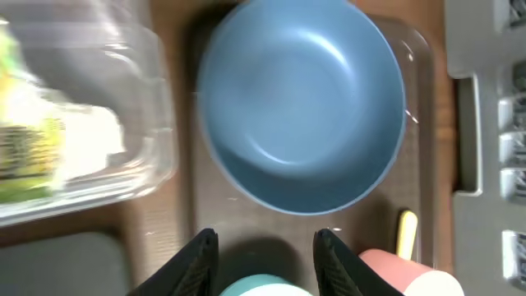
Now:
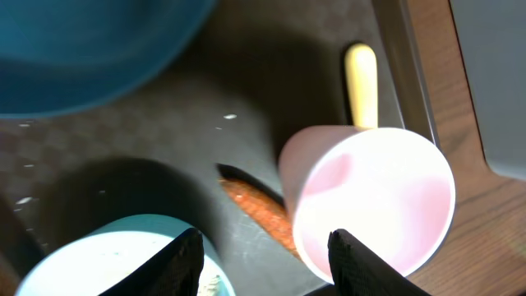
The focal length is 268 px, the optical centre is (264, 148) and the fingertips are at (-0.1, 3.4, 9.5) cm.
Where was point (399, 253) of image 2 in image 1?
out of view
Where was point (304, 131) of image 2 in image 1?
[371, 251]
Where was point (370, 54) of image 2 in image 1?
[414, 218]
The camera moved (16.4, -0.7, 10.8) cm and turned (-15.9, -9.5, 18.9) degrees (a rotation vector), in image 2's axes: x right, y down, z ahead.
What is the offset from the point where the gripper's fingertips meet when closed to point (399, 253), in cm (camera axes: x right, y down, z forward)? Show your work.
Same point in image 1: out of view, so can't triangulate
Estimated depth ≈ 12.9 cm
Right of the camera = (x - centre x) × depth / focal length = (399 - 264) × 12.9 / 268 = 6.5 cm
Down from the camera = (y - centre y) × depth / focal length = (253 - 148) × 12.9 / 268 = 5.1 cm
Offset = (right, down, depth) - fingertips = (6.5, 5.1, 12.9) - (-0.1, 3.4, 9.5) = (6.6, 1.7, 3.4) cm
Between the fingers? no
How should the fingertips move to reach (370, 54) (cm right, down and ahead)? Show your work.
Same point in image 1: (414, 218)
Lens distortion: small
Corrected for the turn = (414, 218) rotated by (15.9, 9.5, -18.9) degrees = (481, 81)
Disparity in x = 481 - 370 = 111 px
Pixels from centre = 481 - 264 = 217 px
Depth = (focal length × move right - pixels from centre × move ahead) / disparity = (268 × 16.4 - 217 × 10.8) / 111 = (4395.2 - 2343.6) / 111 = 2051.6 / 111 = 18.5 cm
Right of the camera = (x - centre x) × depth / focal length = (370 - 264) × 18.5 / 268 = 7.3 cm
Down from the camera = (y - centre y) × depth / focal length = (54 - 148) × 18.5 / 268 = -6.5 cm
Offset = (right, down, depth) - fingertips = (7.3, -6.5, 18.5) - (-0.1, 3.4, 9.5) = (7.4, -9.9, 9.0) cm
Between the fingers? no
